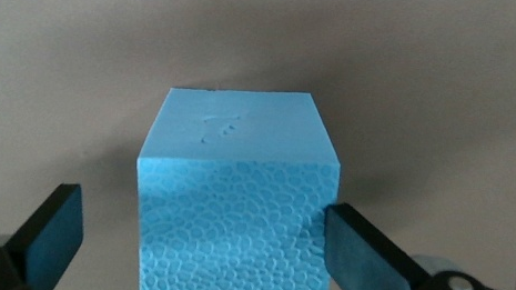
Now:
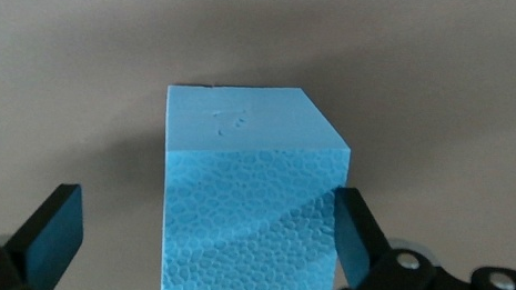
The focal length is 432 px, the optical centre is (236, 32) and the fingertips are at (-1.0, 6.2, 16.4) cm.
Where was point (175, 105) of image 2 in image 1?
[169, 109]
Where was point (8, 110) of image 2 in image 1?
[3, 124]
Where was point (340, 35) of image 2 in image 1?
[350, 34]
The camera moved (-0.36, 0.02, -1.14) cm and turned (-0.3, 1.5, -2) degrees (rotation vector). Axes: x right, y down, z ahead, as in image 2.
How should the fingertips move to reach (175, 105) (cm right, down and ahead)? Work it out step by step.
Match in image 1: (169, 109)
Lens distortion: small, but there's too little parallax to triangulate reliably
Depth by eye ≈ 17.1 cm
Right of the camera = (x − centre x) × depth / focal length = (175 − 236) × 17.1 / 432 = -2.4 cm
Down from the camera = (y − centre y) × depth / focal length = (105 − 32) × 17.1 / 432 = 2.9 cm
From the fingertips = (right, down, depth) − fingertips = (-2.4, 2.9, 17.1) − (-1.0, 6.2, 16.4) = (-1.4, -3.3, 0.7) cm
Between the fingers? no
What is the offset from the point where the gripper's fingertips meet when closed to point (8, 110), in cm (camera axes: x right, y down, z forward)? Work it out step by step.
Match in image 1: (3, 124)
Lens distortion: small
Corrected for the turn = (3, 124) rotated by (0.3, -1.5, 2) degrees = (-15, 114)
Disparity in x = -15 − 8 = -23 px
Pixels from centre = -15 − 236 = -251 px
Depth = (focal length × move right − pixels from centre × move ahead) / disparity = (432 × (-0.36) − (-251) × (-1.14)) / (-23) = (-155.52 − 286.14) / (-23) = -441.66 / (-23) = 19.2 cm
Right of the camera ≈ -10.3 cm
Down from the camera ≈ 3.5 cm
From the fingertips = (right, down, depth) − fingertips = (-10.3, 3.5, 19.2) − (-1.0, 6.2, 16.4) = (-9.3, -2.7, 2.8) cm
Between the fingers? no
